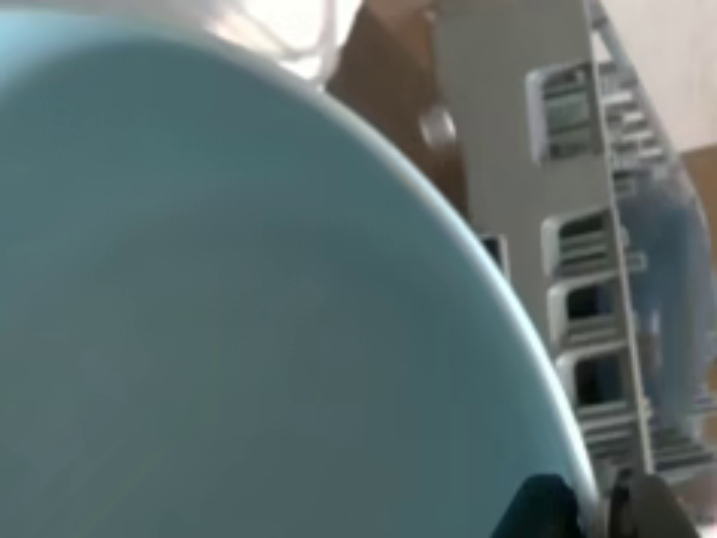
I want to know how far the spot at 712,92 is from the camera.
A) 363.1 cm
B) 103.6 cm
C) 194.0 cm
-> B)
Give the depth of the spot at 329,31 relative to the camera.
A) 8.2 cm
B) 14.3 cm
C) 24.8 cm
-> C)
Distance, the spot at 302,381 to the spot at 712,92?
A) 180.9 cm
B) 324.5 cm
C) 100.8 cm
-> C)
